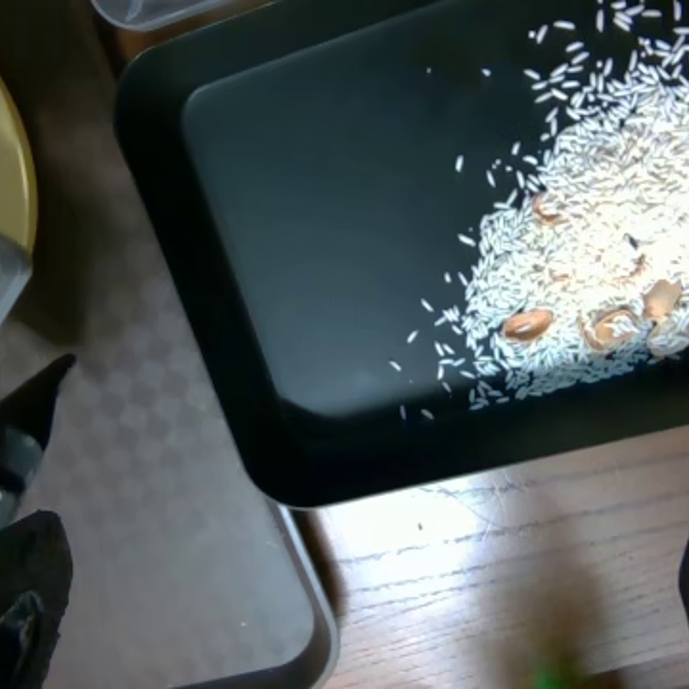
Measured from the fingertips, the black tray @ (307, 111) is 8 in away.
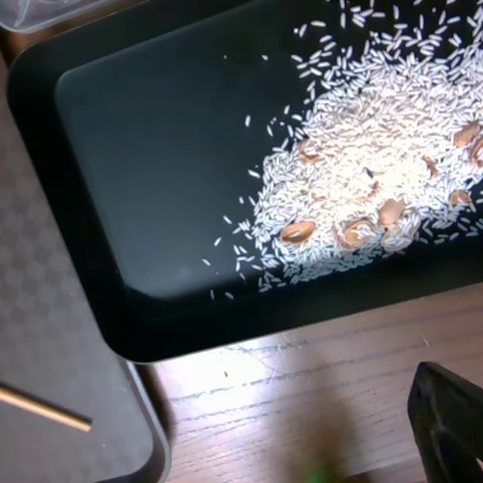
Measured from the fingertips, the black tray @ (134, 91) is 8 in away.
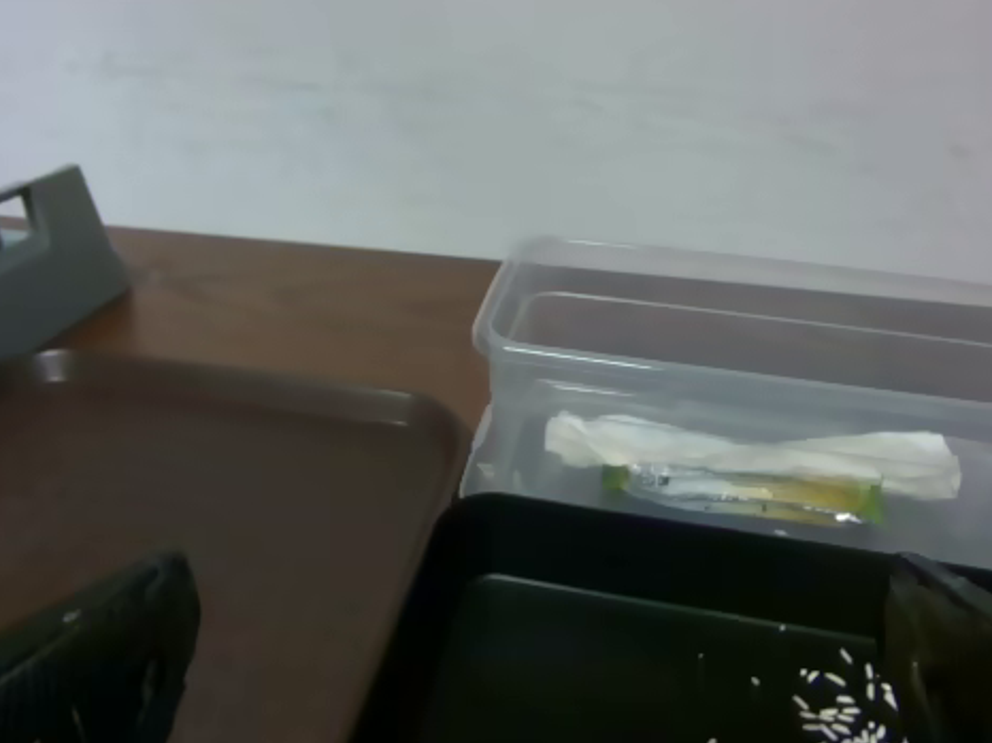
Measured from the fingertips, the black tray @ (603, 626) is 8 in away.
